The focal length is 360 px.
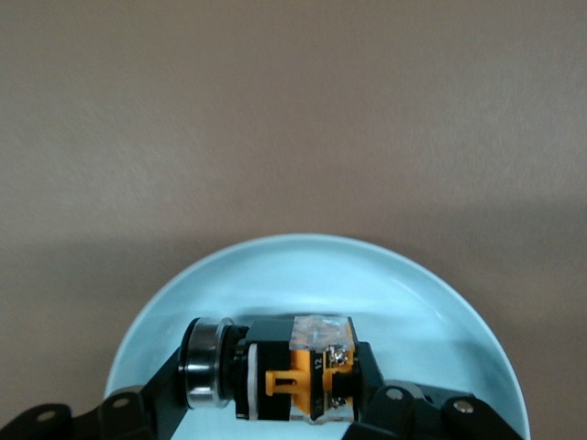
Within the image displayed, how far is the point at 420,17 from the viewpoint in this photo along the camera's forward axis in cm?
15.8

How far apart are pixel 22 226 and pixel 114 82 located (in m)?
0.088

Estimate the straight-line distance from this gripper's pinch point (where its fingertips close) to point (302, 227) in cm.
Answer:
6.2

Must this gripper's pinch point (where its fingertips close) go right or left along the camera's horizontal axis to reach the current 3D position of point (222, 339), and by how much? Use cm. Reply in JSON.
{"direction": "left", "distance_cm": 1.9}

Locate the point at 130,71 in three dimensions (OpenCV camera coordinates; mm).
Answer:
(-81, -74, 171)

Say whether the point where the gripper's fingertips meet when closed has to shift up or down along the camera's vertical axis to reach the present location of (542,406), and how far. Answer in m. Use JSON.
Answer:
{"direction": "down", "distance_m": 0.022}

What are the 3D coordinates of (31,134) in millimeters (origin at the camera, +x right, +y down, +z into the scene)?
(-134, -45, 178)

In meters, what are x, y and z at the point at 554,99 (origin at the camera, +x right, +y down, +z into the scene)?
(0.113, -0.055, 0.155)

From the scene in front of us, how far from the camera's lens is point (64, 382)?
0.184 m

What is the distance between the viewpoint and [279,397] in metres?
0.131

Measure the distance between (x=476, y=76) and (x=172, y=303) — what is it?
6.75 inches

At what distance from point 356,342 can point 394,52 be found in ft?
0.419

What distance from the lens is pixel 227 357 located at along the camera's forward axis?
0.453ft

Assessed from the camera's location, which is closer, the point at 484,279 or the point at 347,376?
the point at 347,376

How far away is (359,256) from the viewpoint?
15.7 cm

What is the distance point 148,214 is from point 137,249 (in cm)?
1.9

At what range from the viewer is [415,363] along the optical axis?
6.41 inches

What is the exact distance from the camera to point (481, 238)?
0.161 meters

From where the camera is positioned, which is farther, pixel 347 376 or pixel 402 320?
pixel 402 320

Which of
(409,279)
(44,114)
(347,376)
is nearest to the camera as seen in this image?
(347,376)

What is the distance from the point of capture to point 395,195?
0.536 feet

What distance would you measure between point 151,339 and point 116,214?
0.064 m

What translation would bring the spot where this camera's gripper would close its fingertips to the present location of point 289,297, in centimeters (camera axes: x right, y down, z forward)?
(0.7, -2.8, 0.2)

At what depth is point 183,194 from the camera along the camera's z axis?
172mm

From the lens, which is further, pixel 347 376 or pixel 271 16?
pixel 271 16

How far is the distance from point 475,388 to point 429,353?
0.99 inches

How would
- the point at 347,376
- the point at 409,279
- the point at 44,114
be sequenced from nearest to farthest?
1. the point at 347,376
2. the point at 409,279
3. the point at 44,114
